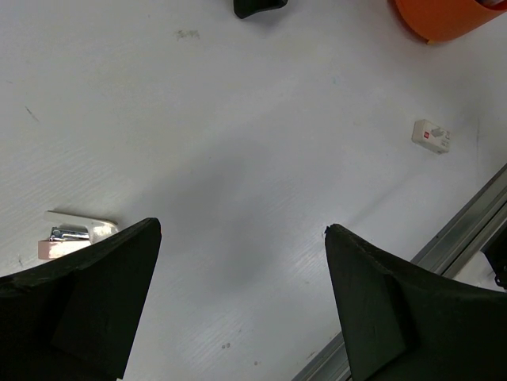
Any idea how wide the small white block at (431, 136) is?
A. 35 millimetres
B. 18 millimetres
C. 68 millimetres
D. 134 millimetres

A

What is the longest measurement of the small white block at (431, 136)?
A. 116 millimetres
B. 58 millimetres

B

